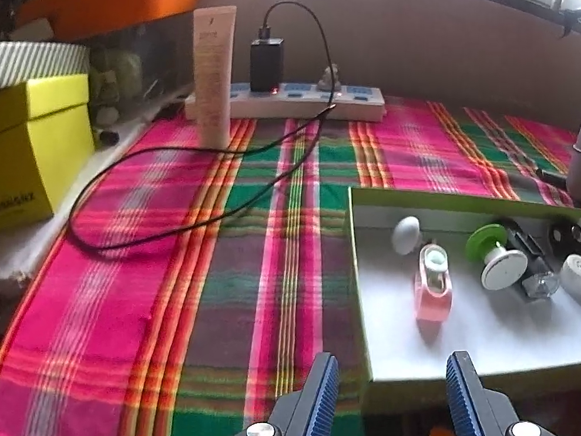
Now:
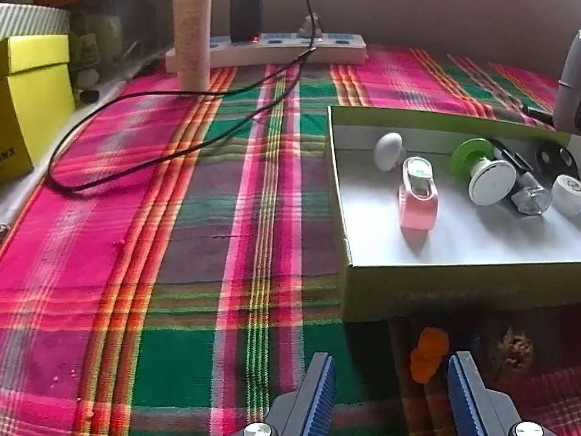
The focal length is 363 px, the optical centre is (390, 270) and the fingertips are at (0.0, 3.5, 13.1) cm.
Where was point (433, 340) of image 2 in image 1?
out of view
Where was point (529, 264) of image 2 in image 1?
[535, 369]
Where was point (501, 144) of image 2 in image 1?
[515, 224]
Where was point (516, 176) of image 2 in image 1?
[527, 263]
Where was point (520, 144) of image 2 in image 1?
[533, 221]
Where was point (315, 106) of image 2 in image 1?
[334, 173]
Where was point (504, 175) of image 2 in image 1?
[516, 264]
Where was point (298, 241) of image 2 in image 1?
[319, 330]
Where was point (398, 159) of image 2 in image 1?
[415, 245]
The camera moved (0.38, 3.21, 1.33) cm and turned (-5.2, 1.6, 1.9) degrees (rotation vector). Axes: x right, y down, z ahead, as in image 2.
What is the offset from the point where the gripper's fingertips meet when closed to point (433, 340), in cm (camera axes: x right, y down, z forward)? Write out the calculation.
In image 1: out of view, so can't triangulate
Depth ≈ 13.6 cm
Right of the camera = (x − centre x) × depth ÷ focal length = (433 − 390) × 13.6 ÷ 363 = 1.6 cm
Down from the camera = (y − centre y) × depth ÷ focal length = (340 − 270) × 13.6 ÷ 363 = 2.6 cm
Offset = (right, down, depth) − fingertips = (1.6, 2.6, 13.6) − (0.0, 3.5, 13.1) = (1.6, -0.9, 0.5) cm
Would closing now pinch that exact spot? maybe
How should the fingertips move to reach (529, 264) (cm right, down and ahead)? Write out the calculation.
In image 1: (535, 369)
Lens distortion: too large to triangulate
Depth ≈ 14.5 cm
Right of the camera ≈ 5.8 cm
Down from the camera ≈ -0.2 cm
Offset = (right, down, depth) − fingertips = (5.8, -0.2, 14.5) − (0.0, 3.5, 13.1) = (5.8, -3.7, 1.4) cm
Would closing now pinch that exact spot? no
